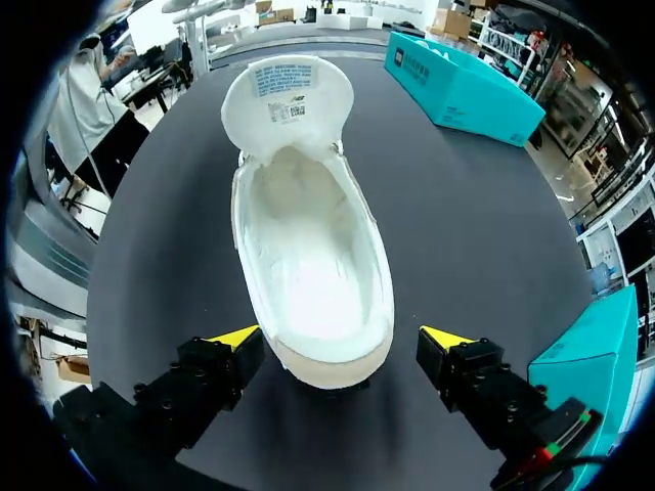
the spot at (216, 164) depth value (m)	0.261
depth gap the spot at (175, 288) vs the spot at (189, 398) (m)	0.142
spatial distance the spot at (398, 422) to the spot at (279, 363) (m)	0.127
the spot at (185, 189) z distance from camera (m)	0.240
camera distance the spot at (417, 84) minus the spot at (398, 422) (m)	0.196
the spot at (175, 288) to the spot at (185, 189) straight line (m)	0.147
